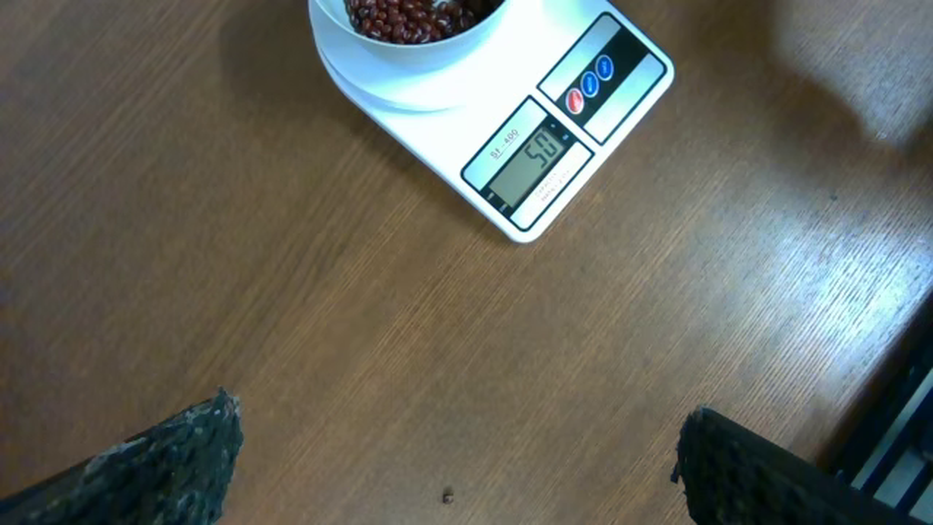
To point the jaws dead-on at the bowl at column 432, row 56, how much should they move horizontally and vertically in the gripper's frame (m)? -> left by 0.018m, then up by 0.061m
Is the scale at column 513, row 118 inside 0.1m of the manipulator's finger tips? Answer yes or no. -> no
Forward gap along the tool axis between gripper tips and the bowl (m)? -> 0.202m
